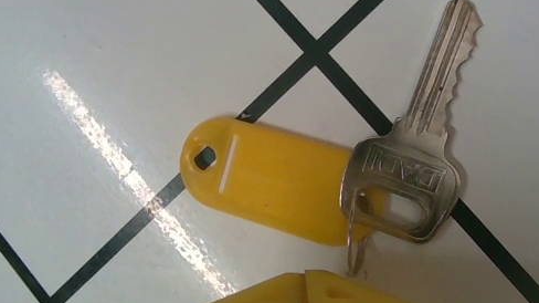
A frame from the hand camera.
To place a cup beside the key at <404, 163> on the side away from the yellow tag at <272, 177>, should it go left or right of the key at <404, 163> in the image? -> Right
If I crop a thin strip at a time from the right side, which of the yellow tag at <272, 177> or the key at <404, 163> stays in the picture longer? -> The yellow tag
